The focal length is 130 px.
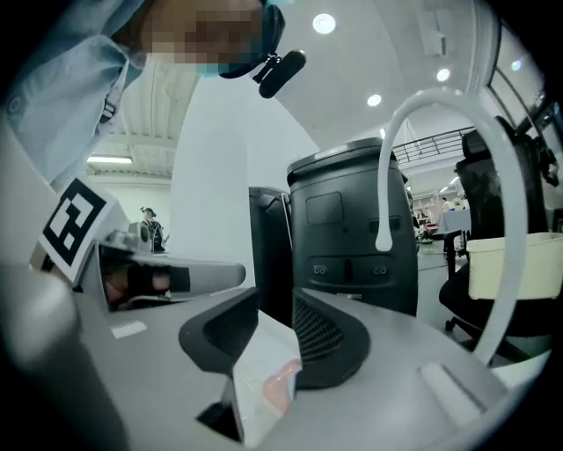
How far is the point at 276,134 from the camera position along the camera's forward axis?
1924mm

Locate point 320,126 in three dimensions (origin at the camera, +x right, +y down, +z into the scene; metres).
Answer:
(1.606, -3.903, 4.586)

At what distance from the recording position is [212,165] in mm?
351

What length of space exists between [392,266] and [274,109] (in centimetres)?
281.6

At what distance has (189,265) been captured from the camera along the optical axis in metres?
0.093

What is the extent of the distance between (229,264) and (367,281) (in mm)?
495

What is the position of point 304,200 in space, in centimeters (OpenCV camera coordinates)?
(10.6, -9.9, 58.1)

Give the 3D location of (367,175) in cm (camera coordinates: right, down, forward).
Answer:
(32.3, -17.6, 43.3)

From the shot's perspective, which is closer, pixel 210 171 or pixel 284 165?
pixel 210 171

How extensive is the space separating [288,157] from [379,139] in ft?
6.037

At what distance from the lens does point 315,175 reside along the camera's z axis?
1.806 ft

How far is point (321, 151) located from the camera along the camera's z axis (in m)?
0.466

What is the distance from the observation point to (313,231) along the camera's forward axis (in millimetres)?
546

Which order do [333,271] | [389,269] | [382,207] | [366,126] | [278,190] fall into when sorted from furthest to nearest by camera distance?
[366,126] > [278,190] > [333,271] > [389,269] > [382,207]

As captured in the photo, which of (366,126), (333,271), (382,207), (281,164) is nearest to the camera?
(382,207)

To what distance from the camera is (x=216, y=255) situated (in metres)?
0.332

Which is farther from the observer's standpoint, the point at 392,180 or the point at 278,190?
the point at 278,190

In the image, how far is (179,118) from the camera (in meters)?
1.448

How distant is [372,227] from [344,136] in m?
6.396

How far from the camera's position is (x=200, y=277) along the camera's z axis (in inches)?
3.82

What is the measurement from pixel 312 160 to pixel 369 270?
0.469 m

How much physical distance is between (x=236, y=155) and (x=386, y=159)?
421 millimetres
